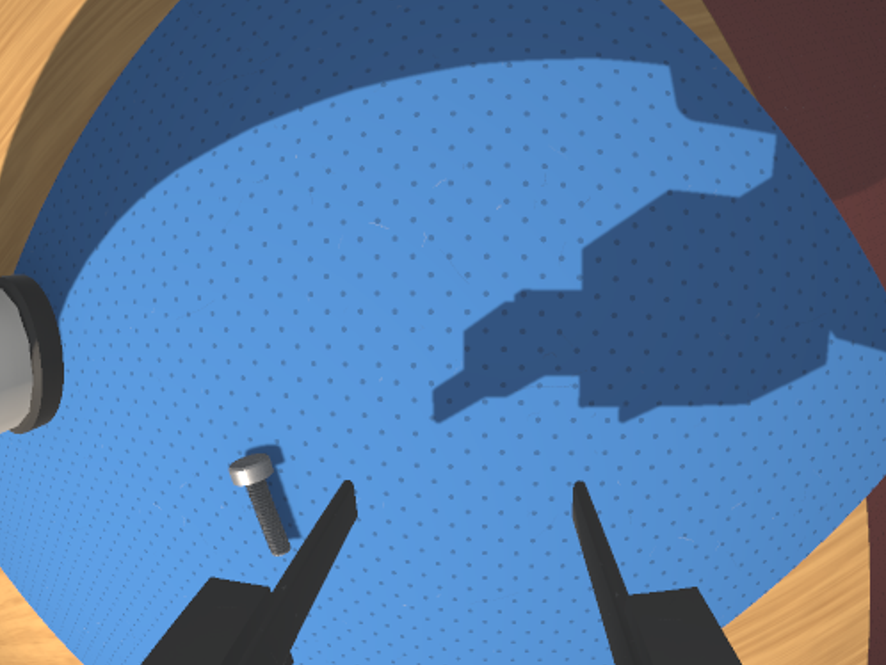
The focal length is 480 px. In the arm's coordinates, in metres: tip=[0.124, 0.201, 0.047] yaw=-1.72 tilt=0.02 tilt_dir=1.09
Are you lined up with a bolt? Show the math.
Bolt: at (258, 491)
Spot straight below the gripper: (474, 438)
Error right in the picture ≈ -0.091 m
Error up in the picture ≈ -0.023 m
Picture right, in the arm's axes = (cos(yaw), sin(yaw)) = (cos(-1.72), sin(-1.72)) = (-0.149, -0.989)
Picture up, in the arm's axes = (-sin(yaw), cos(yaw)) = (0.989, -0.149)
Move = error right · picture right + error up · picture up = -0.091 · (-0.149, -0.989) + (-0.023) · (0.989, -0.149) = (-0.009, 0.093) m
Target = tip + move = (0.124, 0.201) + (-0.009, 0.093) = (0.115, 0.294) m
Length of the move = √((-0.009)² + 0.093²) = 0.093 m
Lined up (within 0.02 m)? 0.093 ≥ 0.02, so no
